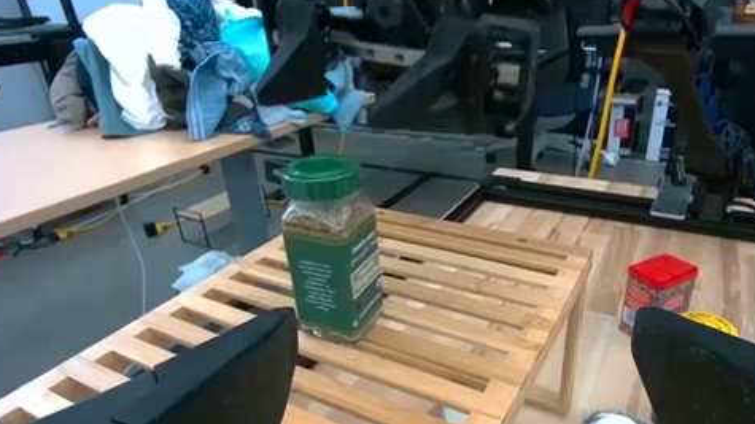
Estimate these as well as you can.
[request] lateral offset of the green jar from the gripper fingers?
a) 5.7 cm to the left
b) 5.7 cm to the right
[reply] a) 5.7 cm to the left
[request] What distance along the pointing axis separates the jaws from the green jar?
a) 17.2 cm
b) 33.0 cm
[reply] a) 17.2 cm
